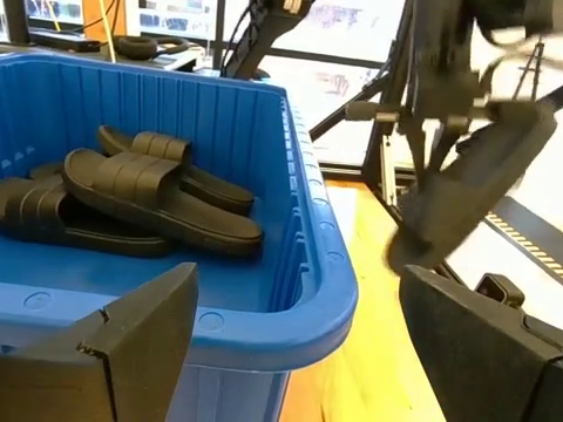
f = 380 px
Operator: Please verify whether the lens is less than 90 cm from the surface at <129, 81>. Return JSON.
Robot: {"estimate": true}
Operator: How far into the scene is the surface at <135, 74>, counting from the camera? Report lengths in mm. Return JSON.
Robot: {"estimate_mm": 533}
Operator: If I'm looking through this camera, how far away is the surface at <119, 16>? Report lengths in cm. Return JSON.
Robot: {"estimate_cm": 114.9}
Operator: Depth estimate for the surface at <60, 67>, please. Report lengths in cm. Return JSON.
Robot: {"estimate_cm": 52.2}
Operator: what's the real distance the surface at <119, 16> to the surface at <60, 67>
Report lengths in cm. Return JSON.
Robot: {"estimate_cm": 76.6}
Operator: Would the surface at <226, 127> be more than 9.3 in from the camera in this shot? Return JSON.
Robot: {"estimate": true}
